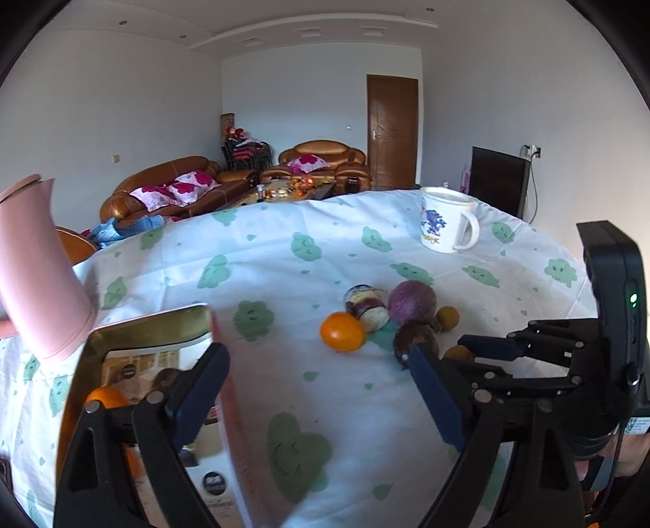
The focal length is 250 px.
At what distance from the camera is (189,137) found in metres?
2.911

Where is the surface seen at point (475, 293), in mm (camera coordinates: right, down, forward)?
(211, 20, 286)

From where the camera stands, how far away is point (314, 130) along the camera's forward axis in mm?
3637

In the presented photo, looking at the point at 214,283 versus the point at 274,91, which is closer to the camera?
the point at 214,283

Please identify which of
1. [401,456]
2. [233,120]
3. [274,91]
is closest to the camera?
[401,456]

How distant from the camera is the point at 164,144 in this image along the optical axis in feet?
8.097

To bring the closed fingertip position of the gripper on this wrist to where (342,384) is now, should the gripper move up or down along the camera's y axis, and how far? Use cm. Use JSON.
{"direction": "down", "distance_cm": 5.3}

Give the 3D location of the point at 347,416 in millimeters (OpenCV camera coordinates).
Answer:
(22, 104, 165)

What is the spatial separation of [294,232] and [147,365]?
294 millimetres

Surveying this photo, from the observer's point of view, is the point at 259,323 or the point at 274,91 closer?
the point at 259,323

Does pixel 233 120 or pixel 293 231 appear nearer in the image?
pixel 293 231

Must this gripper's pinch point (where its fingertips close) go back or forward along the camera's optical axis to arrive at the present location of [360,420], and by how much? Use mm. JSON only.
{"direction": "forward", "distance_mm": 30}

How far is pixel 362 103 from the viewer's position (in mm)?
3299

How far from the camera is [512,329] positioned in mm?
222

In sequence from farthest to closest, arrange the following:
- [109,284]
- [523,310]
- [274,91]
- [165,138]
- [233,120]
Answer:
[233,120] → [274,91] → [165,138] → [109,284] → [523,310]

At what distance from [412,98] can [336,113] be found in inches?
52.43

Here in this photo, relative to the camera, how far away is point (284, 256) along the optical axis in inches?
14.79

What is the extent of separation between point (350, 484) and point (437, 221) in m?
0.372

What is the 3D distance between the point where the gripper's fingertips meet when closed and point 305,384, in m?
0.081

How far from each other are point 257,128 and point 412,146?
106.23 inches

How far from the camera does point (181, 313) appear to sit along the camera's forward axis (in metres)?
0.208

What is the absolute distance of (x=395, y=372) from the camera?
0.198 meters

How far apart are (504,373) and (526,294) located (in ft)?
0.817

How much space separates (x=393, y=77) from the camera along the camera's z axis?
2.969m

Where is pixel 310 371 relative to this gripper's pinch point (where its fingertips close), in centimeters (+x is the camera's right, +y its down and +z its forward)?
(-0.6, 4.5, 7.3)

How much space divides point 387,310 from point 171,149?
11.879ft

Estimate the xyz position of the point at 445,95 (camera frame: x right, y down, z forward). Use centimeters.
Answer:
(165.5, -237.9, 226.9)
